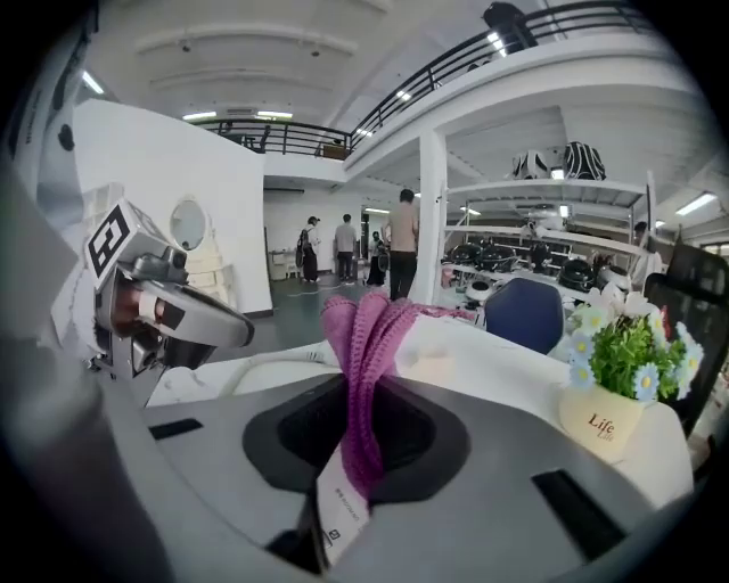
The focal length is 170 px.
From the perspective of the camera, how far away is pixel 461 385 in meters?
0.230

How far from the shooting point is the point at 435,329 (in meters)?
0.413

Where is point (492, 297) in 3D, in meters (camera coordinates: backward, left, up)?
(-0.817, -0.715, -0.049)

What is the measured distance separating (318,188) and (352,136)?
1.670 metres

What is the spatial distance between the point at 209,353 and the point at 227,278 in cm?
194.1

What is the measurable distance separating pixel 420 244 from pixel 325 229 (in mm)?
3554

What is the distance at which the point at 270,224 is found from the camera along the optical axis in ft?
13.207

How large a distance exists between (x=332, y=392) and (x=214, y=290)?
77.31 inches

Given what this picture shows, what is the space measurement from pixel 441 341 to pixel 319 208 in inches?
197.81

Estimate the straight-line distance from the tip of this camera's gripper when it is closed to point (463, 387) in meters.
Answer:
0.225

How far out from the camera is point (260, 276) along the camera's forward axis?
201.9cm

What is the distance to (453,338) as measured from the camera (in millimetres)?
368

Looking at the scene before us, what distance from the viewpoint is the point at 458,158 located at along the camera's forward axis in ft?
7.783

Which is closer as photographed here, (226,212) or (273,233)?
(226,212)

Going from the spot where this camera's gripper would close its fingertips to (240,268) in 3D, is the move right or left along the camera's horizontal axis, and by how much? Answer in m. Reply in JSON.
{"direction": "left", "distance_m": 1.494}

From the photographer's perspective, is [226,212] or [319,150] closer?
[226,212]

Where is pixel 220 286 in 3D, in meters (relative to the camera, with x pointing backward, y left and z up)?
(-1.422, 1.407, 0.025)

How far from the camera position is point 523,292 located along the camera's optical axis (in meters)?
0.704

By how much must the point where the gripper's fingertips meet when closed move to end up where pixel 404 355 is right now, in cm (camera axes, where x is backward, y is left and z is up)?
(-17.4, -8.0, -6.2)

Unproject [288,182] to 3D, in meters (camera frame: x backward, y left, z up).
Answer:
(-3.737, 1.855, 2.670)

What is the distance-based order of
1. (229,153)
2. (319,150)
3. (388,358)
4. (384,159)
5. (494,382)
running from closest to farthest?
1. (388,358)
2. (494,382)
3. (229,153)
4. (384,159)
5. (319,150)

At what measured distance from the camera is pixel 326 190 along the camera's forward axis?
448.3cm

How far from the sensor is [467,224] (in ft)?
6.676

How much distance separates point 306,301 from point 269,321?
879mm

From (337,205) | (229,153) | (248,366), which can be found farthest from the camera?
(337,205)

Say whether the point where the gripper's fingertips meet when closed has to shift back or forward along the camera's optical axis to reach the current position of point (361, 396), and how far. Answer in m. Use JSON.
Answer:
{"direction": "back", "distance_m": 0.021}

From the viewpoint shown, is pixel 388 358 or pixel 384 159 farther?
pixel 384 159
